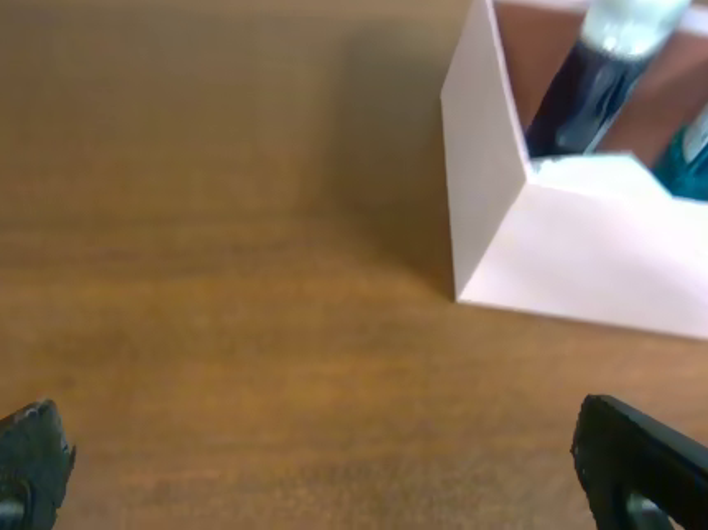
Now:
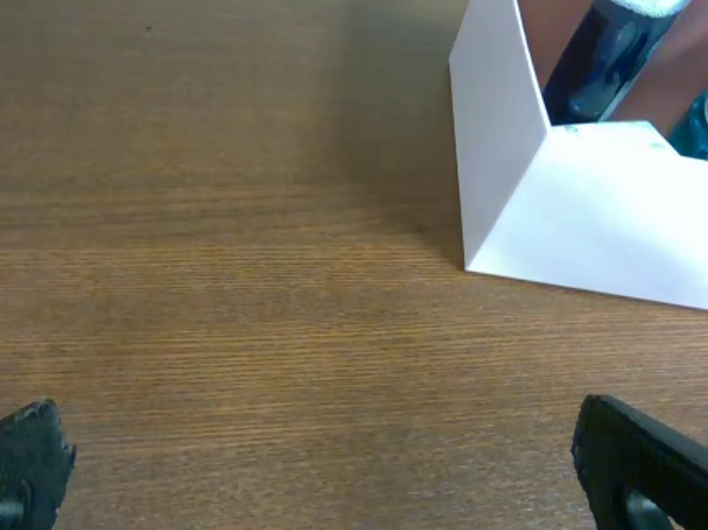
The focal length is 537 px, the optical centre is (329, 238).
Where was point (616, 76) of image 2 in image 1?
[600, 110]
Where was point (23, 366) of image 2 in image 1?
[33, 398]
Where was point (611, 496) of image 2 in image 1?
on the gripper
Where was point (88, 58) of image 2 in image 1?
[94, 99]
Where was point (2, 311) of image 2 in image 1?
[12, 346]
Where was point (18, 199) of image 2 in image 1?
[28, 237]
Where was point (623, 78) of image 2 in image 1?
[605, 112]
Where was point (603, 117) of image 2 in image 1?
[588, 149]
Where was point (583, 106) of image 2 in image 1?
[569, 137]
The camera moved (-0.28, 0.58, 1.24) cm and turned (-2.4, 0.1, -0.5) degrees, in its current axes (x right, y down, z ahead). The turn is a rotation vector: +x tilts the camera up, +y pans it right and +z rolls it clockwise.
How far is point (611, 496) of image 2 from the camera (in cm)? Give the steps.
Match in image 1: it moves with the camera, so can't triangulate
Estimated depth ≈ 8.5 cm
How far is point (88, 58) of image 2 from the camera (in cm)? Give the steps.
Match in image 1: (94, 99)
Lens distortion: small
Without the rotation = (94, 99) rotated by (2.4, -0.1, 0.5) degrees = (91, 73)
Parallax in y = 73 - 58 = 15 px
Pixels from centre = 73 - 238 = -165 px
Depth = (focal length · move down - pixels from centre · move ahead) / parallax = (537 · 0.58 - (-165) · 1.24) / 15 = (311.46 - (-204.6)) / 15 = 516.06 / 15 = 34.4 cm
